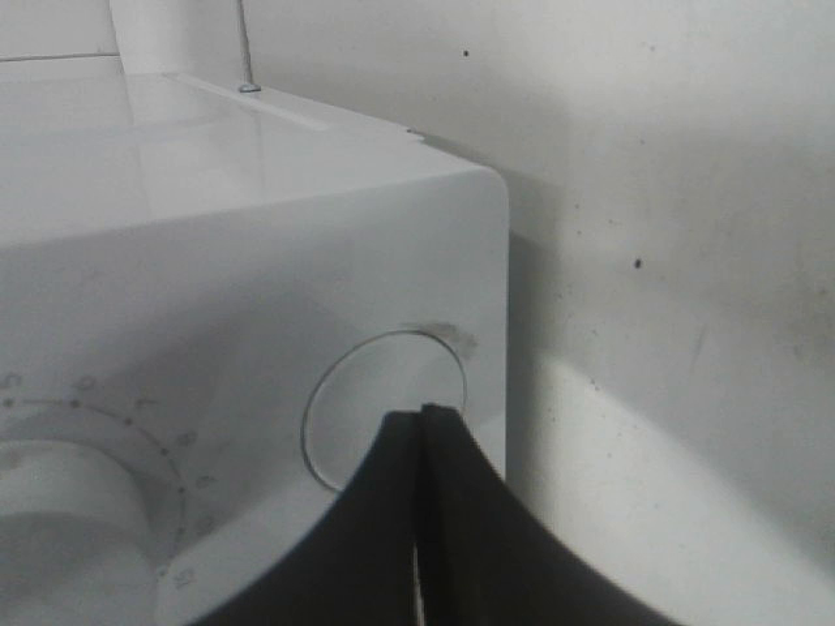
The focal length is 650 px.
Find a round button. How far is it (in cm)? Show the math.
Position in the image: (405, 371)
Opposite edges: (302, 446), (453, 351)
Span in pixels = sqrt((453 - 302)**2 + (446 - 351)**2) = 178 px
Real span ~ 3.4 cm
Distance = focal length * real span / span in pixels = 650 * 3.4 / 178 = 12.4 cm
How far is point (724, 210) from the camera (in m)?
0.104
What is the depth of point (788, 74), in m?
0.091
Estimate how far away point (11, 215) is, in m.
0.098
